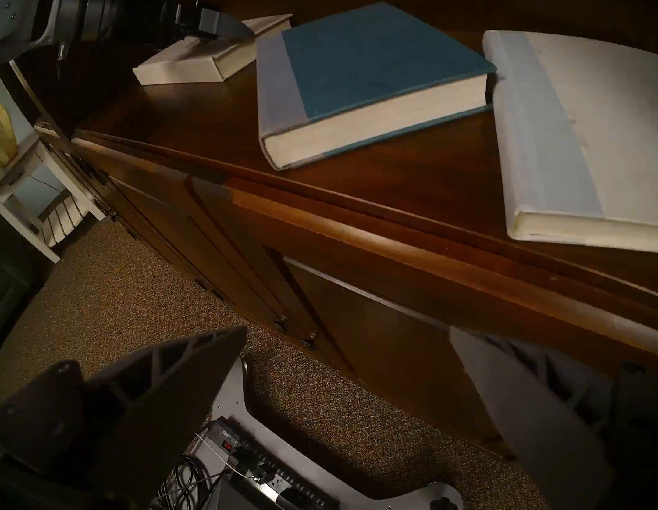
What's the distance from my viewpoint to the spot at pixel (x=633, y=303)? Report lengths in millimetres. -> I'd estimate 104 mm.
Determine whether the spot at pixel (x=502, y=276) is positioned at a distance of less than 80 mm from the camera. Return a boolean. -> false
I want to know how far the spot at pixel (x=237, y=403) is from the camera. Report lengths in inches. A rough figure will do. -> It's about 31 in away.
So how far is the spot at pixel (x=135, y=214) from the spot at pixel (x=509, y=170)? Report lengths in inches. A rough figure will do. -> It's about 26 in.
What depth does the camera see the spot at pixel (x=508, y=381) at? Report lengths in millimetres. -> Approximately 72 mm.
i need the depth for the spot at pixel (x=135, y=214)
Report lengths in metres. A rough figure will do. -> Somewhere near 0.58 m.
